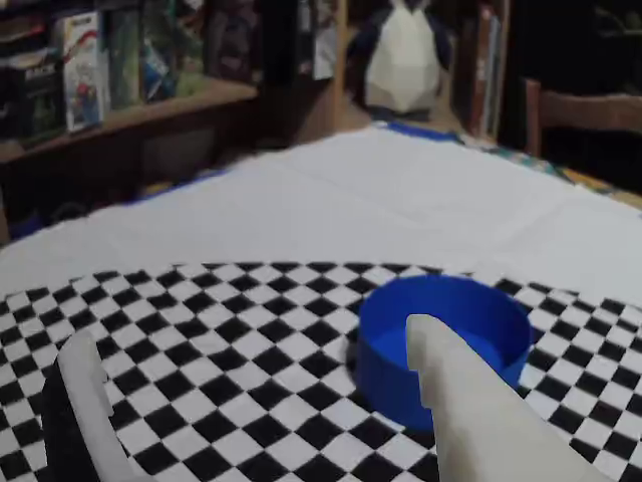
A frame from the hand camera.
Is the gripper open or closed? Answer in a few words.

It is open.

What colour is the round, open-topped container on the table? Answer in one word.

Blue

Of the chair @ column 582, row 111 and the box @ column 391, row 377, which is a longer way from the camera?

chair

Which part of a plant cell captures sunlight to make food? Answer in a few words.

The chloroplast

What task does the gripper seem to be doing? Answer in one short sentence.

It seems to be reaching for a round container on the table.

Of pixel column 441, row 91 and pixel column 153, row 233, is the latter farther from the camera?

No.

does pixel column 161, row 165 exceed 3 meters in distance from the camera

No.

